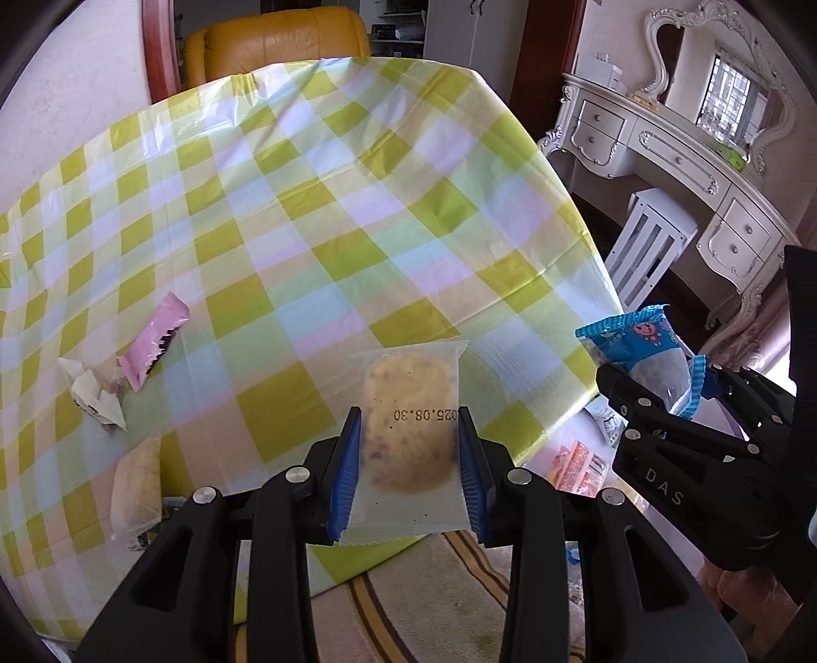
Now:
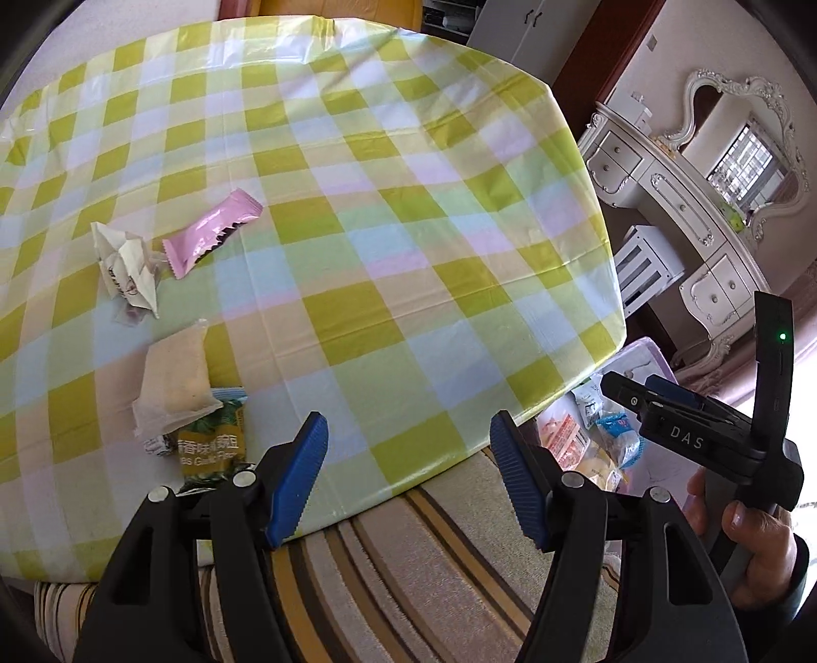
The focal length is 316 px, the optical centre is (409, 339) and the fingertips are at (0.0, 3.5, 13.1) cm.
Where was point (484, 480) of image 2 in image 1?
[432, 566]
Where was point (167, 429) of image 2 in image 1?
[136, 532]
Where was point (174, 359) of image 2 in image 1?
[132, 474]
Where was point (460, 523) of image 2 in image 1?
[392, 617]
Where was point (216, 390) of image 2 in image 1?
[165, 499]
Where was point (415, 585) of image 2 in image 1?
out of view
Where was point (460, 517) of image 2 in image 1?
[393, 611]
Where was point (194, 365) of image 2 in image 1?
[145, 479]
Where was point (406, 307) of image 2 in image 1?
[339, 384]
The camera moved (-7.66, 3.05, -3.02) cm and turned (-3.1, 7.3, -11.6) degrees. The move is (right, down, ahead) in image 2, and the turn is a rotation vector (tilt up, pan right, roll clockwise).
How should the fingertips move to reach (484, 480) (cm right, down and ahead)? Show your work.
Same point in image 1: (432, 566)
Lens distortion: too large to triangulate
Depth ≈ 17.8 cm
Right of the camera ≈ 4.6 cm
Down from the camera ≈ 8.8 cm
From the fingertips = (right, down, depth) - fingertips = (4.6, 8.8, 17.8) - (0.0, 3.5, 13.1) = (4.6, 5.3, 4.7) cm
Between the fingers? no
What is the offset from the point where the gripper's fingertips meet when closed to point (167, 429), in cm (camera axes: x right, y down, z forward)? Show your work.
Same point in image 1: (136, 532)
Lens distortion: too large to triangulate
Depth ≈ 11.7 cm
Right of the camera ≈ -12.0 cm
Down from the camera ≈ 4.4 cm
From the fingertips = (right, down, depth) - fingertips = (-12.0, 4.4, 11.7) - (0.0, 3.5, 13.1) = (-12.0, 0.9, -1.4) cm
Between the fingers? no
